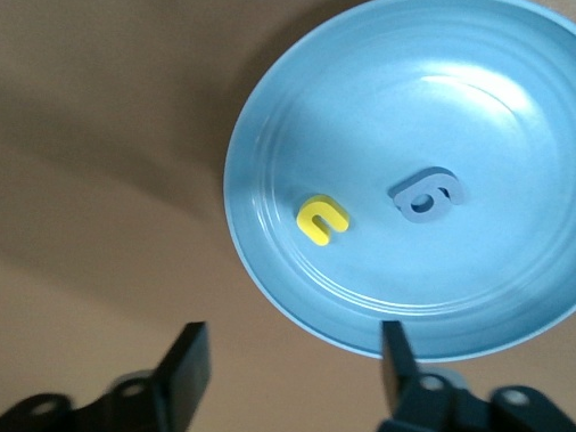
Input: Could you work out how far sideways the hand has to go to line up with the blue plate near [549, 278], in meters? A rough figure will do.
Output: right by 0.13
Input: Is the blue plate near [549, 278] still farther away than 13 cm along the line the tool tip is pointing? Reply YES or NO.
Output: NO.
